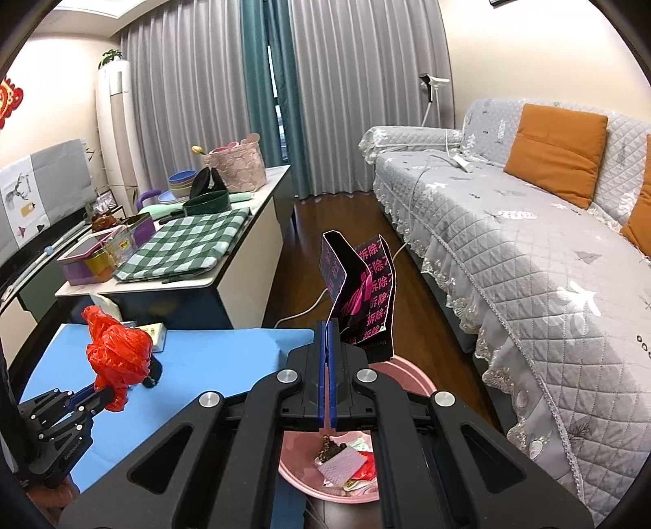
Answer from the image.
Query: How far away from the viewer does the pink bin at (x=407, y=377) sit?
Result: 349 mm
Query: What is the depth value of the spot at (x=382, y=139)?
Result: 1403 mm
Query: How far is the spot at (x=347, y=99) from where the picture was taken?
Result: 1700 mm
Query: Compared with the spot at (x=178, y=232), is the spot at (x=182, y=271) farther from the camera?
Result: no
